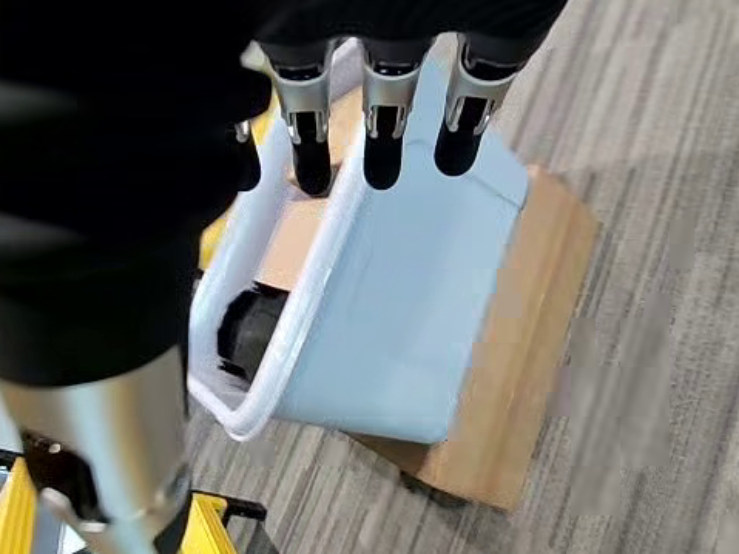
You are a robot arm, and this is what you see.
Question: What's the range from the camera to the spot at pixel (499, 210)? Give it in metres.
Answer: Estimated at 0.563 metres.

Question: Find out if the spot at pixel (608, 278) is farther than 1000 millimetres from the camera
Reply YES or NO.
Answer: NO.

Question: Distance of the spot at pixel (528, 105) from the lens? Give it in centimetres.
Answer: 90.6 centimetres or so.

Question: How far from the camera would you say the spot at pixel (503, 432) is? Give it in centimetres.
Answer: It's 58.4 centimetres away.

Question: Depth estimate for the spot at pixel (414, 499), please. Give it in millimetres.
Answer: The spot at pixel (414, 499) sits about 764 millimetres away.

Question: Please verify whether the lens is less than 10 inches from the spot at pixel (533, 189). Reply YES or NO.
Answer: NO.

